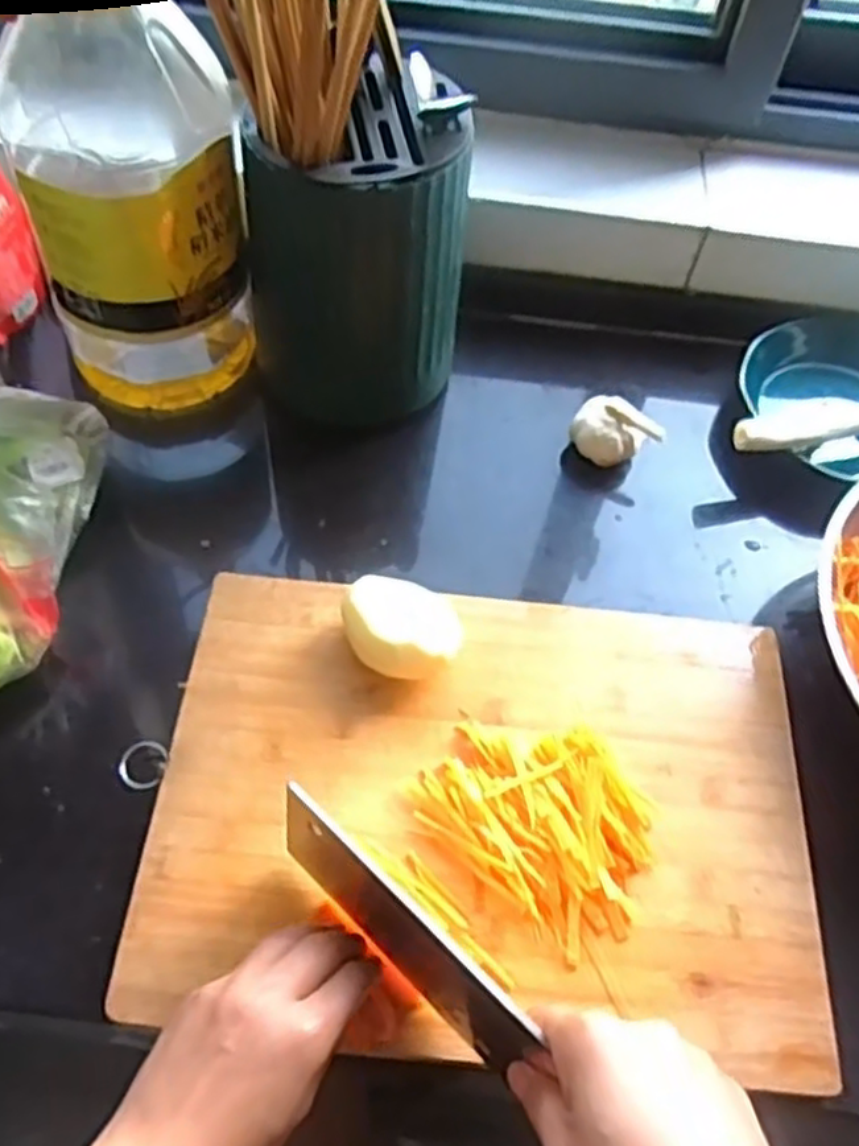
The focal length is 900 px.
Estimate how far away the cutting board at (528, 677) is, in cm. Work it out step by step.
Opposite edges: (134, 875), (825, 949)
True span ≈ 39.9 cm
Span in the image = √((825 − 134)² + (949 − 875)²) = 695 px
Depth = focal length × true span / span in the image = 900 × 39.9 / 695 = 51.7 cm
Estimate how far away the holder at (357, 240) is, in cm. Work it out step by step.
Opposite edges: (373, 52), (371, 428)
True span ≈ 26.3 cm
Span in the image = √((373 − 371)² + (428 − 52)²) = 376 px
Depth = focal length × true span / span in the image = 900 × 26.3 / 376 = 63.0 cm
